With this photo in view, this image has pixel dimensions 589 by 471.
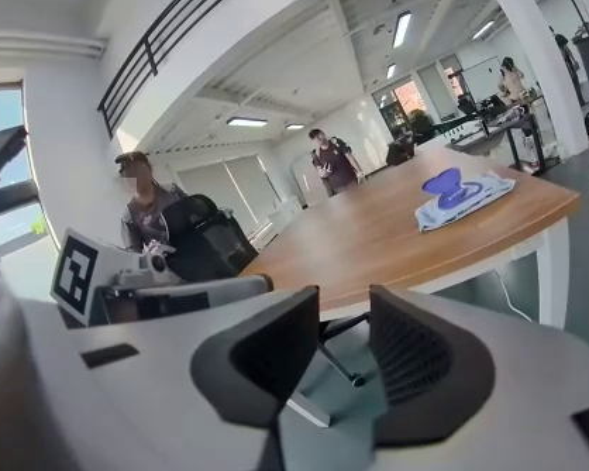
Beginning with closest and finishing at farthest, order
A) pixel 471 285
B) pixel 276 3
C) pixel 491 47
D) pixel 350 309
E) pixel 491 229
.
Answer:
pixel 491 229 → pixel 350 309 → pixel 471 285 → pixel 276 3 → pixel 491 47

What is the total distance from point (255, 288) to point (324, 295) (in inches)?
12.13

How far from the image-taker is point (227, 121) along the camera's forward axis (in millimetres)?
3305

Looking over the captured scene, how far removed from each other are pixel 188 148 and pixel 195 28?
302.7 cm

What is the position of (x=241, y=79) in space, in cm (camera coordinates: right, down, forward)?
(-89.4, -223.3, 264.9)

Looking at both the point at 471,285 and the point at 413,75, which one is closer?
the point at 471,285

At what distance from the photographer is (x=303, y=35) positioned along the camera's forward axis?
2.047 m

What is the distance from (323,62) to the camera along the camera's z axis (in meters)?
2.981

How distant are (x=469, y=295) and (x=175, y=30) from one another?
3.879 meters

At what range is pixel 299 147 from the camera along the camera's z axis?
17.945 feet

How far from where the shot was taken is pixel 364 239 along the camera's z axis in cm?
56.5

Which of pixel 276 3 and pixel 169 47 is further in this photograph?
pixel 169 47

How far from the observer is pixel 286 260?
30.85 inches

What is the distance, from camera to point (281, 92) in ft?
12.107

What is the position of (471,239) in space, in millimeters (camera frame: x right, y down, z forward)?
(302, 22, 296)

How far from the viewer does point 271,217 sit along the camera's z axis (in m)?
5.420

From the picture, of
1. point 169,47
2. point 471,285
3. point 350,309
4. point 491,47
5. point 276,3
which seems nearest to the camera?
point 350,309

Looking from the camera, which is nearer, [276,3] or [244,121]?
[276,3]

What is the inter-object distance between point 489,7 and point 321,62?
12.848ft

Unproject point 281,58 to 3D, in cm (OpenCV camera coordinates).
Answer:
(-31.7, -252.4, 246.2)

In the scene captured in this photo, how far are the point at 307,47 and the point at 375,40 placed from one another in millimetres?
1526

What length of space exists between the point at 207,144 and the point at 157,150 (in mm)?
1398

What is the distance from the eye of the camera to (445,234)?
0.353 meters
